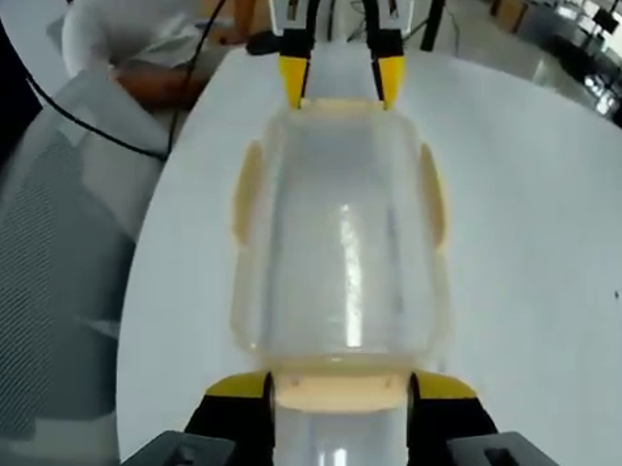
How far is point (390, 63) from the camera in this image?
0.165 meters

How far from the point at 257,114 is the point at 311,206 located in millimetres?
197

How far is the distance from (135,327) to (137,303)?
0.023 meters

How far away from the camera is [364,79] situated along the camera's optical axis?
1.212 feet

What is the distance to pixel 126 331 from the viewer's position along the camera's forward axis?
212 millimetres

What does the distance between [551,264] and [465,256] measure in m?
0.119

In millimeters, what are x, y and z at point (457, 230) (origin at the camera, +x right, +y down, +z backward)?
(140, -4, -243)

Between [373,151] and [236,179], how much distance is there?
143 millimetres

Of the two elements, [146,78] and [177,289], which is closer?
[177,289]

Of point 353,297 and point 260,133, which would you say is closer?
point 353,297

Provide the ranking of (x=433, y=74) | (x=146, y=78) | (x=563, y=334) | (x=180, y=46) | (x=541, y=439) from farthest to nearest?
(x=180, y=46), (x=146, y=78), (x=433, y=74), (x=563, y=334), (x=541, y=439)

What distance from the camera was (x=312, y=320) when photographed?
17.8cm

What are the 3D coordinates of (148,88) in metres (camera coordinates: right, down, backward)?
(-0.423, -0.375, -0.559)

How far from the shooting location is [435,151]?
292 millimetres

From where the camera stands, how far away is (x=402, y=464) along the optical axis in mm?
150

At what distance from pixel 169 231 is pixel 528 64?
3751mm

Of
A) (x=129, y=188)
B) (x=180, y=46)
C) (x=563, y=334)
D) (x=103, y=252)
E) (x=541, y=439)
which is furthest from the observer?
(x=180, y=46)

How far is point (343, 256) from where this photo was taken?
0.192 metres

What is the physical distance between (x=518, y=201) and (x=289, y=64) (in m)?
0.282

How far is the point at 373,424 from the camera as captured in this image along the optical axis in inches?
6.67

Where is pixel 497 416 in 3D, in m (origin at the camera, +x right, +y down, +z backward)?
(0.155, 0.154, -0.157)

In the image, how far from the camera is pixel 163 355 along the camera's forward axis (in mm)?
202
